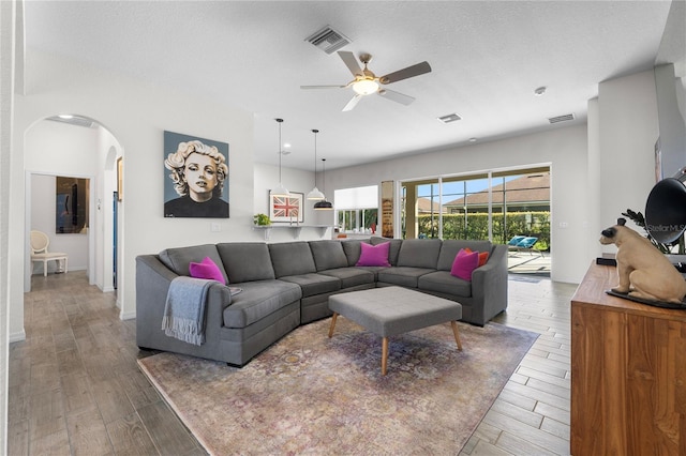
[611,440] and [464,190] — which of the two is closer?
[611,440]

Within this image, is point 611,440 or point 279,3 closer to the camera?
point 611,440

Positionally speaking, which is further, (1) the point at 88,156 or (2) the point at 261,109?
(1) the point at 88,156

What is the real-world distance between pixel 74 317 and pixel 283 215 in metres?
5.88

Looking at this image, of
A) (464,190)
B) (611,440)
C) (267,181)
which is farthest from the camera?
(267,181)

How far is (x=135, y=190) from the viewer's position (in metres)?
3.62

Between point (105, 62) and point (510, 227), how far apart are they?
24.5 feet

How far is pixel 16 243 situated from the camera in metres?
2.85

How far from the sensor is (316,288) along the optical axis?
3391mm

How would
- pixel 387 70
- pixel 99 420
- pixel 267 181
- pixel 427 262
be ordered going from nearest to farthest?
pixel 99 420
pixel 387 70
pixel 427 262
pixel 267 181

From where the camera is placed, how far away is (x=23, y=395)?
195 cm

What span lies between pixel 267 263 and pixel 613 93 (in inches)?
183

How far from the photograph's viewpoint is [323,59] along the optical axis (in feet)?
10.3

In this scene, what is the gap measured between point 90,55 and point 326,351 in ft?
12.5

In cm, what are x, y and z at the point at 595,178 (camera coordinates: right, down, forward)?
(351, -69, 417)

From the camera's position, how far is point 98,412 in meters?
1.79

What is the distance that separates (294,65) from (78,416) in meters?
3.42

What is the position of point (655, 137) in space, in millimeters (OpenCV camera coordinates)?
(3543, -1027, 3404)

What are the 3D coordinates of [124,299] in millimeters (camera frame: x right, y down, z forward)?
(-2566, 838, 3531)

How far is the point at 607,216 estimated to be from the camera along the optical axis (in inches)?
146

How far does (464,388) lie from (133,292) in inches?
146

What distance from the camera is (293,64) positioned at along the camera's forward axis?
327 cm

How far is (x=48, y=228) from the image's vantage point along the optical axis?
270 inches
